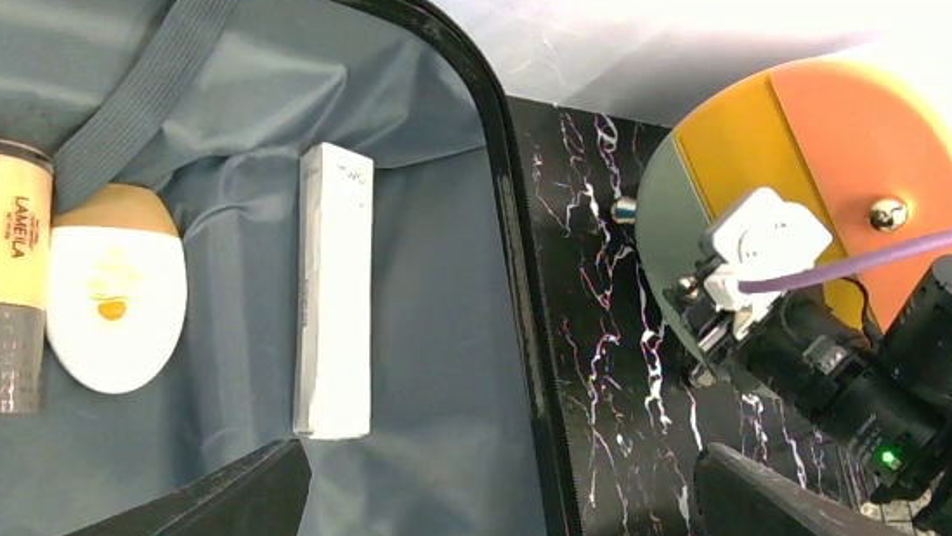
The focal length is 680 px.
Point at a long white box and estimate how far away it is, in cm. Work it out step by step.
Pixel: (333, 294)
Opposite edges: (331, 439), (336, 146)
Size in the image = √((336 - 331)² + (439 - 146)²) = 293 px
Real size ≈ 16.5 cm
Distance = focal length · real size / size in the image = 680 · 16.5 / 293 = 38.3 cm
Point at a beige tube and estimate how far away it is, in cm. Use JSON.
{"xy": [0, 276], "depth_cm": 28.0}
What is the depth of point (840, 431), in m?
0.365
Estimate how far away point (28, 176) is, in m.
0.291
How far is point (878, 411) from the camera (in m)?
0.346
